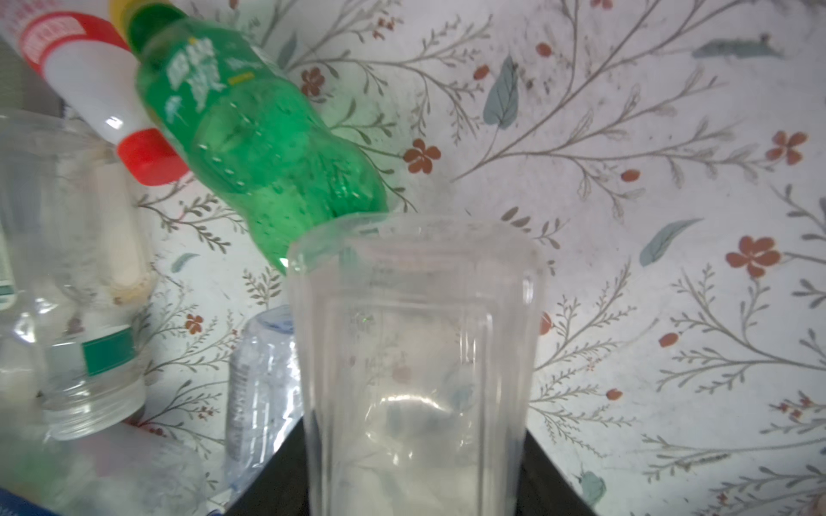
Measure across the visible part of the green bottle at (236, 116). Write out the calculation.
Physical size ≈ 5.3 cm
Edge pixels: (184, 161), (284, 76)
Size in pixels = √((284 − 184)² + (161 − 76)²) = 131 px
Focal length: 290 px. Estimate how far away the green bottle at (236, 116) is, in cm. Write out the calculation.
Distance = focal length × physical size / size in pixels = 290 × 5.3 / 131 = 11.7 cm
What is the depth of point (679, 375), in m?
0.142
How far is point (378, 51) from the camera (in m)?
0.157
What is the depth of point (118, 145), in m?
0.156
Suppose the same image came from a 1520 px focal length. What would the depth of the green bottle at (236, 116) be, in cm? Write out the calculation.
Distance = focal length × physical size / size in pixels = 1520 × 5.3 / 131 = 61.5 cm
